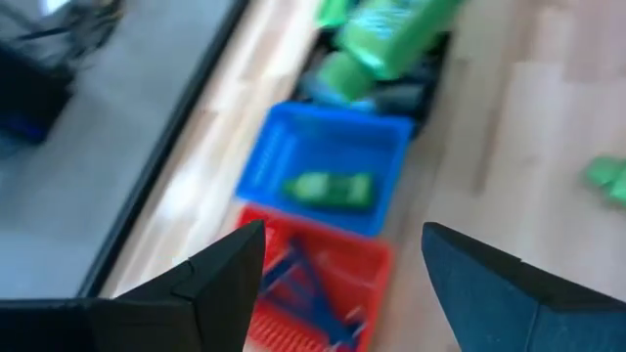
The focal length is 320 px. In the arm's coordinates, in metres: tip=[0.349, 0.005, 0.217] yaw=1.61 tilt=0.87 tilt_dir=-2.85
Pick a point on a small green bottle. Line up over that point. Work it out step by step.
Small green bottle: at (330, 186)
Where the gripper would land: (392, 302)
Offset right in the picture ≈ -0.047 m
Offset up in the picture ≈ 0.109 m
Picture right, in the arm's axes = (cos(yaw), sin(yaw)) = (cos(1.61), sin(1.61)) = (-0.039, 0.999)
Picture up, in the arm's axes = (-sin(yaw), cos(yaw)) = (-0.999, -0.039)
Move = offset right × picture right + offset up × picture up = -0.047 × (-0.039, 0.999) + 0.109 × (-0.999, -0.039) = (-0.107, -0.051) m
Goal = tip + move = (0.349, 0.005) + (-0.107, -0.051) = (0.242, -0.046) m
Distance to move = √((-0.107)² + (-0.051)²) = 0.119 m
Lined up to begin with (within 0.02 m)? 0.119 ≥ 0.02, so no
